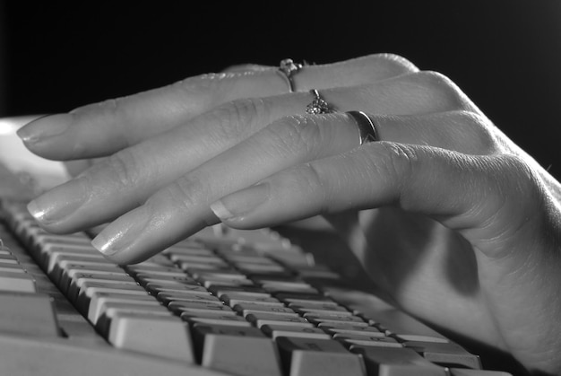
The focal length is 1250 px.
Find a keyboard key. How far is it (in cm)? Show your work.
Location: (152, 336)
Edges: (111, 326), (192, 345)
Span in the image = √((192 − 111)² + (345 − 326)²) = 83 px
Real span ≈ 1.6 cm
Distance from the camera = focal length × real span / span in the image = 1250 × 1.6 / 83 = 24.1 cm
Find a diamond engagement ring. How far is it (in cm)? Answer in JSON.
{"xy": [289, 72], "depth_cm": 36.9}
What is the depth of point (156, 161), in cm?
30.4
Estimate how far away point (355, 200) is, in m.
0.273
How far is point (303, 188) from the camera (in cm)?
26.9
